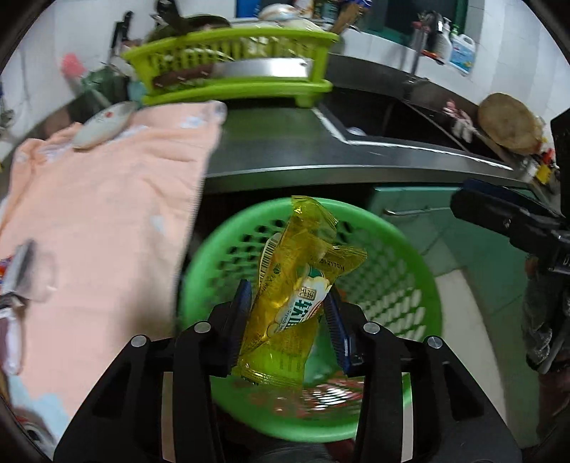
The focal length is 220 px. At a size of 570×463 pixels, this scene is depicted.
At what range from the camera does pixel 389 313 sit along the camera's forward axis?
268 mm

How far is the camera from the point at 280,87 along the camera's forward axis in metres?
0.354

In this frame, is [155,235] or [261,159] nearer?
[155,235]

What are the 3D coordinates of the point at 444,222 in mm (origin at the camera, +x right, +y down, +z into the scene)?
(422, -20, 480)

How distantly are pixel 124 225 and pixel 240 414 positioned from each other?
0.208 m

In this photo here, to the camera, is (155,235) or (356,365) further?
(155,235)

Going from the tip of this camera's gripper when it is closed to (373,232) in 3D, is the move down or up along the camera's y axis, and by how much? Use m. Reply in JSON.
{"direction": "up", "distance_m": 0.031}

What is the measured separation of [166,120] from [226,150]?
0.152m

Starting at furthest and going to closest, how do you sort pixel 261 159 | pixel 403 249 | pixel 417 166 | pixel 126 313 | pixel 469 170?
pixel 469 170, pixel 417 166, pixel 261 159, pixel 403 249, pixel 126 313

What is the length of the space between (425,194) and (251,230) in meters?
0.341

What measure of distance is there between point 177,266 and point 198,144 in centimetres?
16.9

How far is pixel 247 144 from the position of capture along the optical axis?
303mm

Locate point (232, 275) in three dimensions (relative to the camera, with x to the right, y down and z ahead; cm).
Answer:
(-6.8, 5.7, 26.5)

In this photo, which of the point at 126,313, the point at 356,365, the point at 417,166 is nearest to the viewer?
the point at 356,365

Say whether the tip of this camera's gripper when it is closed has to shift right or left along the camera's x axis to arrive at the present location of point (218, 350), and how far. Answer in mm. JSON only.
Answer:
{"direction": "left", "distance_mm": 25}

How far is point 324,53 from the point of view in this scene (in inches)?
12.72

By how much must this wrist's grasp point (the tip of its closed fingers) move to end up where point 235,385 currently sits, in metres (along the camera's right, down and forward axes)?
(-0.044, 0.100, 0.021)

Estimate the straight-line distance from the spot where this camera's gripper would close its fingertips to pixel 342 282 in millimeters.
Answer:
245

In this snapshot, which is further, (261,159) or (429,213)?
(429,213)

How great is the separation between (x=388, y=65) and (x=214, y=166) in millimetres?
783

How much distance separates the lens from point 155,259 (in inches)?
7.60

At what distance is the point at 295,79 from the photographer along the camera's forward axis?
1.159ft

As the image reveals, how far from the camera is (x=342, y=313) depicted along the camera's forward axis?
88 millimetres

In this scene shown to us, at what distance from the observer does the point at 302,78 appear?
35.4cm

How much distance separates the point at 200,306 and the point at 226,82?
374 mm

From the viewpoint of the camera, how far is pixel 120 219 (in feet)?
0.617

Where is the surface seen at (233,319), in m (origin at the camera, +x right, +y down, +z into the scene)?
(-0.022, 0.036, 0.083)
